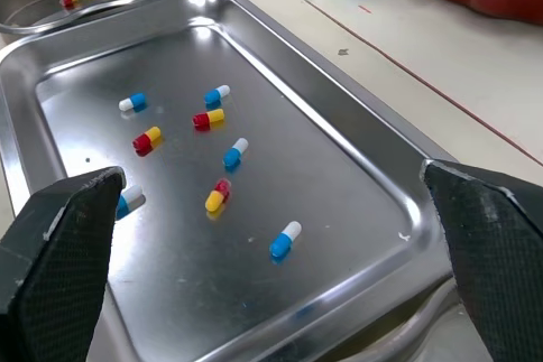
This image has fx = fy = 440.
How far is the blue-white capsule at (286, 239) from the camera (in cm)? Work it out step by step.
Physical size ≈ 2.4 cm
Edge pixels: (271, 258), (300, 223)
Size in the image = √((300 - 271)² + (258 - 223)²) = 45 px
Distance = focal length · physical size / size in the image = 440 · 2.4 / 45 = 23.5 cm
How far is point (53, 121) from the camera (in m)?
0.302
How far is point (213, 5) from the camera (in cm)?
38.2
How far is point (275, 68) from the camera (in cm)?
33.0
